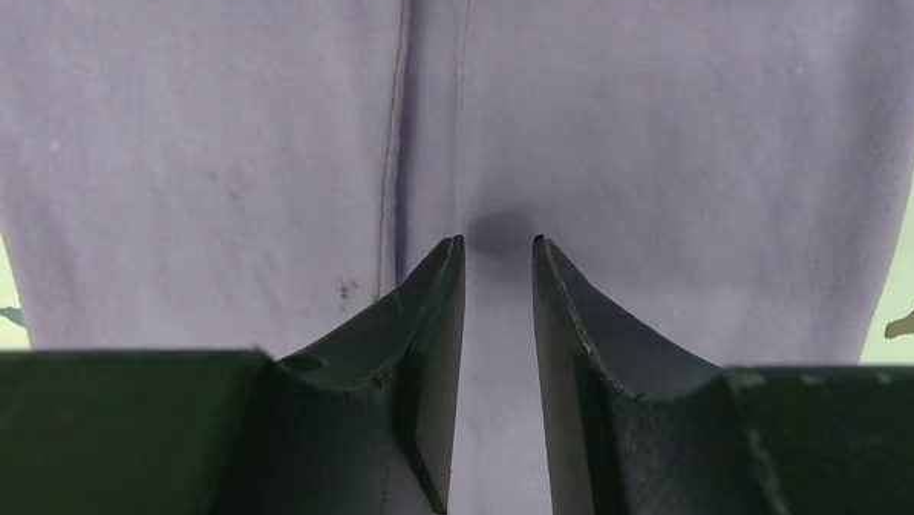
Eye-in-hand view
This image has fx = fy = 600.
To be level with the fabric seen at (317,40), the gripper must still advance 4 centimeters.
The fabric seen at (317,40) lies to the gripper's left.
